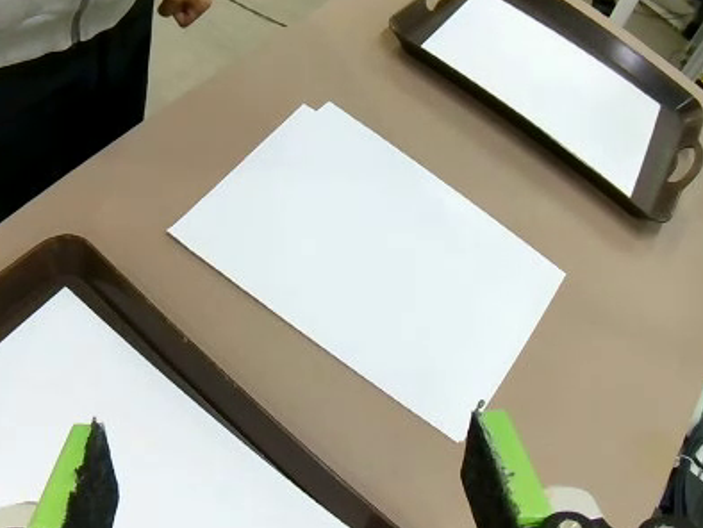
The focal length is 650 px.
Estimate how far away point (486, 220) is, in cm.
60.3
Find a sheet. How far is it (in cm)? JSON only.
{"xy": [366, 252], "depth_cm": 56.2}
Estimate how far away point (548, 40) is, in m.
0.78
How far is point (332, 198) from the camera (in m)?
0.59
